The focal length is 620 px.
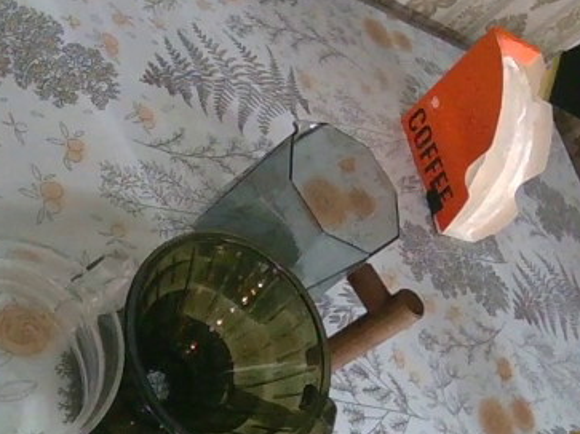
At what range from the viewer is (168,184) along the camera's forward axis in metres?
0.40

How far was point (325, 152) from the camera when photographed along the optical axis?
0.35m

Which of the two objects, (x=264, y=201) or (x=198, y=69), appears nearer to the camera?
(x=264, y=201)

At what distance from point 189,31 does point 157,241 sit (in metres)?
0.19

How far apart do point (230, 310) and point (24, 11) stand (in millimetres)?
236

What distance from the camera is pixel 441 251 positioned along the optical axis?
55.4 cm

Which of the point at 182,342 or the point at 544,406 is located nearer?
the point at 182,342

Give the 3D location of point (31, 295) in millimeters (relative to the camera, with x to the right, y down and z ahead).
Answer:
(-123, 37, 288)

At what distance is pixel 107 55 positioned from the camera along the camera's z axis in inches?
16.38

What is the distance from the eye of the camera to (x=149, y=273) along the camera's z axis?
26.0 cm

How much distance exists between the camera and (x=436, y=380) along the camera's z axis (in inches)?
18.47

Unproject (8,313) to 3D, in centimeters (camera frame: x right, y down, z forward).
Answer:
(-13.8, 4.7, 29.7)

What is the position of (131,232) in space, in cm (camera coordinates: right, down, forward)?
(-9.3, 0.9, 36.3)

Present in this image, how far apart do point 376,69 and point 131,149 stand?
1.058 ft

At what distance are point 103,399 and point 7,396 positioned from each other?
9.4 cm

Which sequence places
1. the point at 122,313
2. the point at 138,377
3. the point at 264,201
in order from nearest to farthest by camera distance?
the point at 138,377 → the point at 122,313 → the point at 264,201

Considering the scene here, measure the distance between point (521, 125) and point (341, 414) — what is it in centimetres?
28.0

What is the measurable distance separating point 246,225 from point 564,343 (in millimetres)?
411

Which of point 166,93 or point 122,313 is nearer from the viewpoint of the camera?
point 122,313

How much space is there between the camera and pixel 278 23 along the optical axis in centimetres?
56.2

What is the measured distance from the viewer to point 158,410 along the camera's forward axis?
0.764 ft

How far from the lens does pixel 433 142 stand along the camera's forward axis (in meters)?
0.57

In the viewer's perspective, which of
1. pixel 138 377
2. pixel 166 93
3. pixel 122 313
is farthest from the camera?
pixel 166 93
